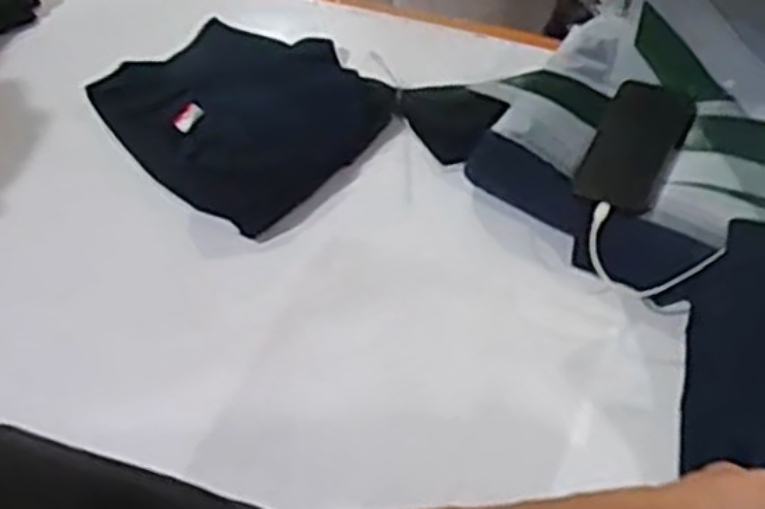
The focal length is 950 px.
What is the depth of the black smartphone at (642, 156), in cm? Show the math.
Edge pixels: (667, 87), (611, 207)
Actual span across the line of sight ≈ 13.5 cm
Apparent span = √((667 − 611)² + (207 − 87)²) = 132 px
Depth = focal length × actual span ÷ apparent span = 950 × 13.5 ÷ 132 = 97.2 cm
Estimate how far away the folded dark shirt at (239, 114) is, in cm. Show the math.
Edge pixels: (156, 181), (328, 39)
Actual span across the line of sight ≈ 25.4 cm
Apparent span = √((328 − 156)² + (181 − 39)²) = 223 px
Depth = focal length × actual span ÷ apparent span = 950 × 25.4 ÷ 223 = 108.2 cm
